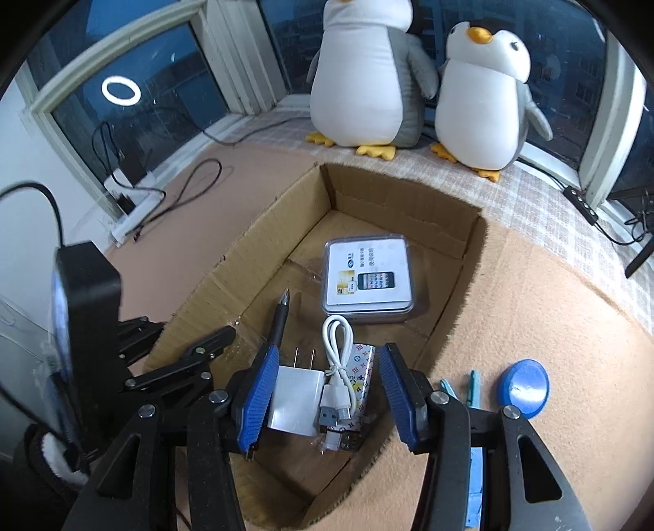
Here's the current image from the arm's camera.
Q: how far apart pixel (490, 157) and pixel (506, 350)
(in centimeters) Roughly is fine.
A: 23 centimeters
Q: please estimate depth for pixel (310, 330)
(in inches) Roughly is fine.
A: 8 inches
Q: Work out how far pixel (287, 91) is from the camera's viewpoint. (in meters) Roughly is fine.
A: 0.49 meters
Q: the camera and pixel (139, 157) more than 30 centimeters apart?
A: Yep
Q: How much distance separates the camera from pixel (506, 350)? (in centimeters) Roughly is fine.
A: 17 centimeters
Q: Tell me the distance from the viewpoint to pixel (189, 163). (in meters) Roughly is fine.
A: 0.45 meters
